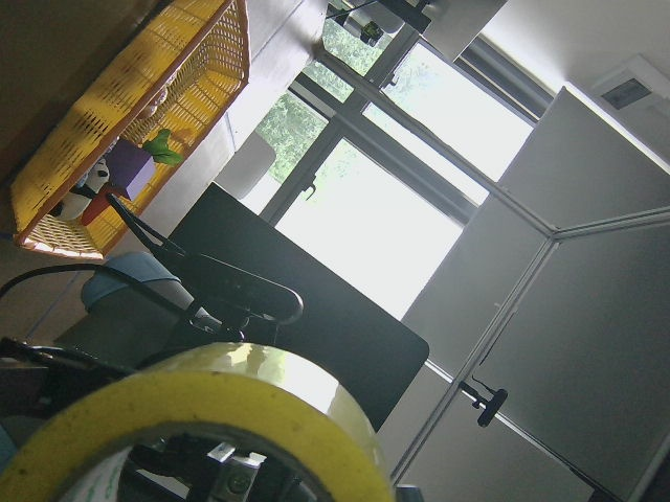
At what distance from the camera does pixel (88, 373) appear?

Close to 26 centimeters.

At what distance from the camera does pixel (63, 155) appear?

Close to 54 centimeters.

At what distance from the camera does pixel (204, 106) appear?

Close to 83 centimeters.

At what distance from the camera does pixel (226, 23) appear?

Close to 67 centimeters.

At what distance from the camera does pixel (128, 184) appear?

Close to 67 centimeters.

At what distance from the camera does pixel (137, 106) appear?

Close to 55 centimeters.

